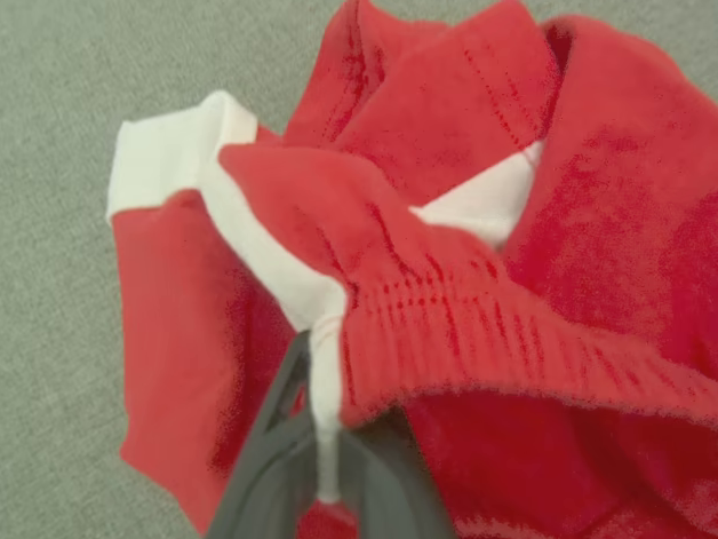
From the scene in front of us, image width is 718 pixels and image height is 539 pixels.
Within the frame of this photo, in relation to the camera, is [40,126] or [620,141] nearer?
[620,141]

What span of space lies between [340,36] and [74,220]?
0.360ft

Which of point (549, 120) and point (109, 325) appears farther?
point (109, 325)

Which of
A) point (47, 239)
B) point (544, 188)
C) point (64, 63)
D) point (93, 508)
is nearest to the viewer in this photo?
point (544, 188)

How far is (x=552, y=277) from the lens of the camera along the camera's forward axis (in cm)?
12.8

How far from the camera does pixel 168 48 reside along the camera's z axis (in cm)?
21.8

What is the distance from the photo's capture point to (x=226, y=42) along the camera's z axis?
0.21m

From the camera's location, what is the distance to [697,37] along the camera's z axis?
0.652ft

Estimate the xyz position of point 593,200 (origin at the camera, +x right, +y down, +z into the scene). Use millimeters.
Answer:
(52, -15, 128)

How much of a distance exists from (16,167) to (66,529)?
0.431ft

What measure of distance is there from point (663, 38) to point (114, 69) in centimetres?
20.1

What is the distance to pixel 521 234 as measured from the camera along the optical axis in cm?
12.8

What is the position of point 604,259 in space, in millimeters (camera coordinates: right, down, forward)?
(54, -2, 128)

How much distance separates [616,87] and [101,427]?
0.17m

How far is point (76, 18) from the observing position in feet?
0.76

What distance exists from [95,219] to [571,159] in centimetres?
15.2

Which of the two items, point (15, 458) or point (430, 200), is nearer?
point (430, 200)

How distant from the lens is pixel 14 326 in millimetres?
179

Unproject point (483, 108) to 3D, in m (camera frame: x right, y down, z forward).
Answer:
(0.030, -0.039, 0.138)

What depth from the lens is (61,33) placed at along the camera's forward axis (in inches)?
9.06

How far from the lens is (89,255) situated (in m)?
0.19

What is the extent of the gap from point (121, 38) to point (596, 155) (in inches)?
7.44

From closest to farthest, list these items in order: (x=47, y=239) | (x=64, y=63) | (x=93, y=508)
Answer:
(x=93, y=508) → (x=47, y=239) → (x=64, y=63)
